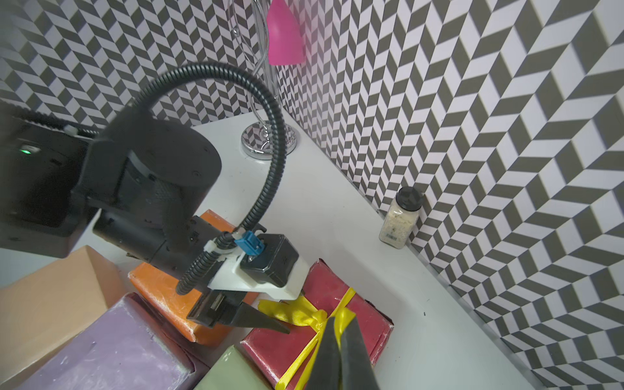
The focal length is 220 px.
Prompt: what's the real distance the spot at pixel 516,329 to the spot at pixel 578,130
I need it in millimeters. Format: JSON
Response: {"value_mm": 288}

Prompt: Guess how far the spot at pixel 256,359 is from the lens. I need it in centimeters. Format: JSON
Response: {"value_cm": 24.8}

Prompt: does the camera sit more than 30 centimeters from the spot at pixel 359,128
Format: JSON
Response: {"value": true}

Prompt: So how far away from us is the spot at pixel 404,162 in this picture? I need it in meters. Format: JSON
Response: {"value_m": 0.399}

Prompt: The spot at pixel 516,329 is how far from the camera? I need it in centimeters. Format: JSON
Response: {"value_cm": 34.0}

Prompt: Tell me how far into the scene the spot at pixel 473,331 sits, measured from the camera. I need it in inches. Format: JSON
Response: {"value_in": 14.4}

